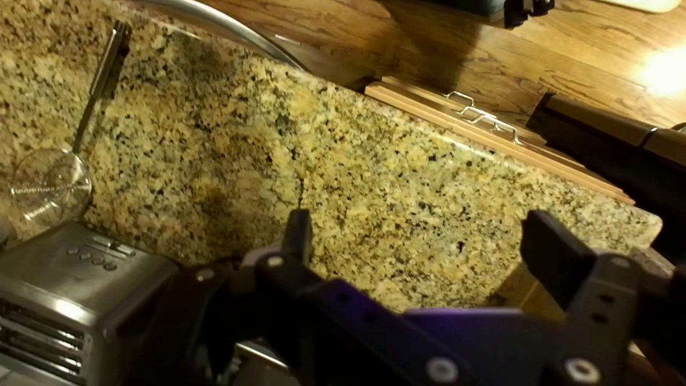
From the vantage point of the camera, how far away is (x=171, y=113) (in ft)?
2.185

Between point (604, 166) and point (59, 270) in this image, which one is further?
point (604, 166)

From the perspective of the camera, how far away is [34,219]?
0.777 meters

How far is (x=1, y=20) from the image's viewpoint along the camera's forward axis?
659mm

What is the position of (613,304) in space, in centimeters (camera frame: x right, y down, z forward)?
(6.1, 2.5, 9.0)

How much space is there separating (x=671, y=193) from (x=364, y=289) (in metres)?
0.555

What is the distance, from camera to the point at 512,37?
1427mm

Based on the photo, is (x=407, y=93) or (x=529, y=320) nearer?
(x=529, y=320)

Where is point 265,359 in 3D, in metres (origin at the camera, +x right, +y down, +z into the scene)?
(-0.114, 0.235, 0.556)

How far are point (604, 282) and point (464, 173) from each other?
53.6 centimetres

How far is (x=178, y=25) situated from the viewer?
24.40 inches

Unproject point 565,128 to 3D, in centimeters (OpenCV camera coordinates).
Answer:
(65.9, -19.6, 117.7)

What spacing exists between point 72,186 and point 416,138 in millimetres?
646

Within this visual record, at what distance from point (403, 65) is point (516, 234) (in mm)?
1037

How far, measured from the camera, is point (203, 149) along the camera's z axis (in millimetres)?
678

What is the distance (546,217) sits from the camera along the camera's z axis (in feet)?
0.488

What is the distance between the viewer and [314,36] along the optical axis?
1.524 m

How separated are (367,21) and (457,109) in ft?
2.482

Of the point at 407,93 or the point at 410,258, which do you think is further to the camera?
the point at 407,93

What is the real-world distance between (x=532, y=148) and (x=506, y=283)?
0.248m

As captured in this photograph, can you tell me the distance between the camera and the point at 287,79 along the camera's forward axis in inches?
24.26

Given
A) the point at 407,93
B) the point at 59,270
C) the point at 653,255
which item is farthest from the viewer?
the point at 407,93

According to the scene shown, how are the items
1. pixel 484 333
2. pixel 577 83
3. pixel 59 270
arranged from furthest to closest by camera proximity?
pixel 577 83
pixel 59 270
pixel 484 333
